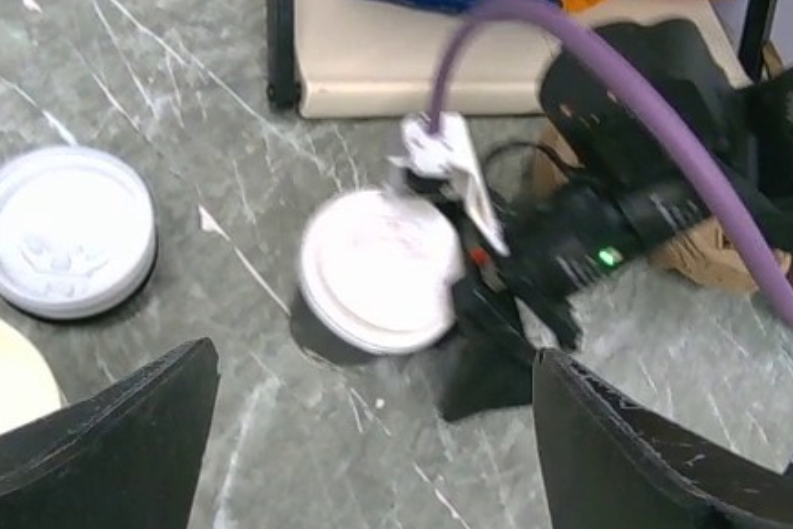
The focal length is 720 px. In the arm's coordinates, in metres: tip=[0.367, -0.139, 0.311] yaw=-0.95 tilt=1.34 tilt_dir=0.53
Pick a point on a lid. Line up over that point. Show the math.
Lid: at (64, 217)
Spot straight below the gripper: (215, 516)
Gap right in the picture ≈ -0.104 m
Gap up in the picture ≈ 0.143 m
Picture right, in the arm's axes = (cos(yaw), sin(yaw)) = (cos(-0.95), sin(-0.95)) = (0.582, -0.813)
Picture up, in the arm's axes = (-sin(yaw), cos(yaw)) = (0.813, 0.582)
Move = gap right * picture right + gap up * picture up = -0.104 * (0.582, -0.813) + 0.143 * (0.813, 0.582) = (0.056, 0.168) m
Target = tip + move = (0.367, -0.139) + (0.056, 0.168) = (0.423, 0.029) m
Length of the move = sqrt(0.056^2 + 0.168^2) = 0.177 m
Lined up to begin with (within 0.02 m)? 0.177 >= 0.02, so no
